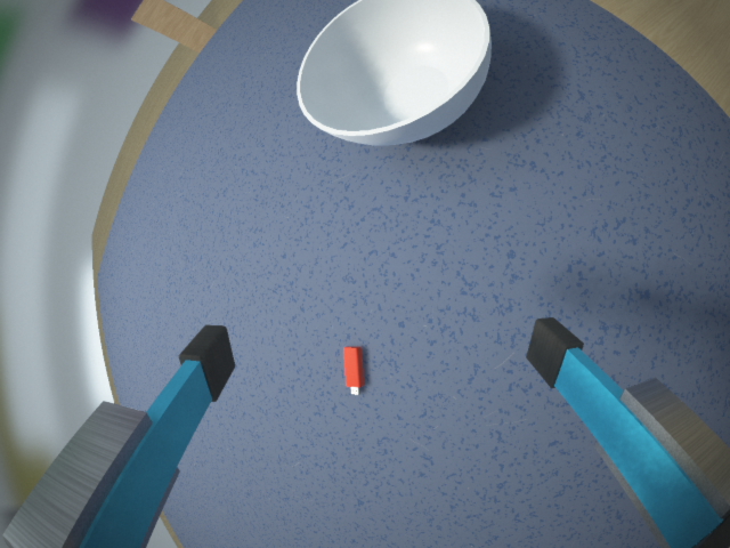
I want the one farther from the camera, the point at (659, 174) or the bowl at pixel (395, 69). The bowl at pixel (395, 69)
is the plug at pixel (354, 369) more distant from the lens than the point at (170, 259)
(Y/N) N
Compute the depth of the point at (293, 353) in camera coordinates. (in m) 0.271 meters
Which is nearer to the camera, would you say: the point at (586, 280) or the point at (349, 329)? The point at (586, 280)
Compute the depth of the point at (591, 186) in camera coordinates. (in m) 0.155 meters
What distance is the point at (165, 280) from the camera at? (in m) 0.425 meters
